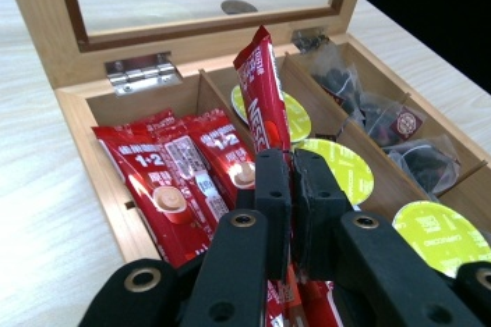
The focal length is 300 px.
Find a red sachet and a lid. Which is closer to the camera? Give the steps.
Red sachet: at (162, 195), depth ≈ 13.1 cm
Lid: at (101, 38), depth ≈ 15.7 cm
Compare the depths: 13.1 < 15.7
Closer: red sachet
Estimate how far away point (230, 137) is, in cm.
16.6
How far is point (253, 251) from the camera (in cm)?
6.1
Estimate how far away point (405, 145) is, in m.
0.217
